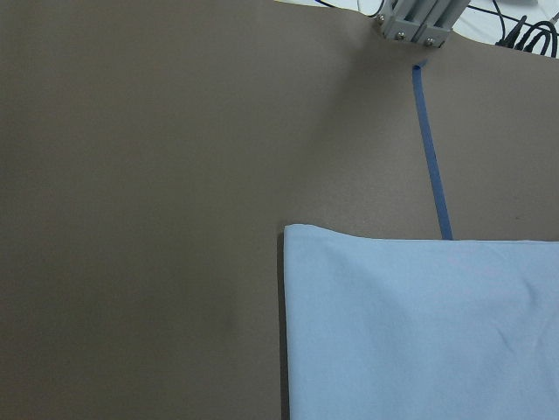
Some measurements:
(1) Tell me the distance between the camera and point [90, 25]. Use millimetres.
Solution: approx. 337 millimeters
(2) Tell me the distance between the camera and point [212, 89]. Use millimetres.
Solution: approx. 337 millimeters
(3) Tell me the distance between the camera and point [184, 294]. Use millimetres.
Solution: approx. 261 millimeters
